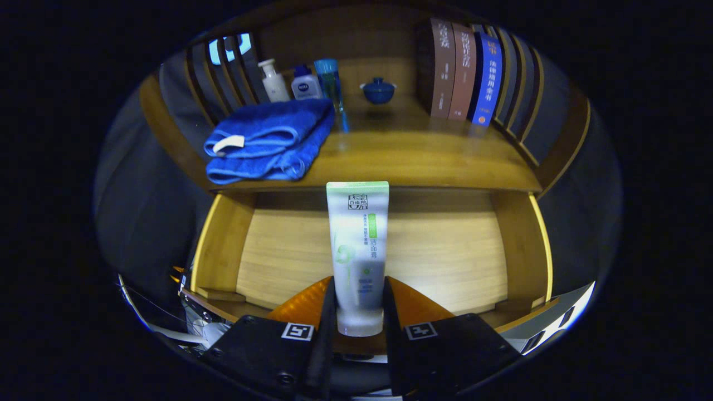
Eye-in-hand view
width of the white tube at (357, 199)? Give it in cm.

I'd put it at 3.6 cm.

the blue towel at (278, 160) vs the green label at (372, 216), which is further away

The farther one is the blue towel.

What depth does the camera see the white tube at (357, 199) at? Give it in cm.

That's 11.6 cm.

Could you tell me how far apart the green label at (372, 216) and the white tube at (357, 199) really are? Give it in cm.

About 1.6 cm apart.

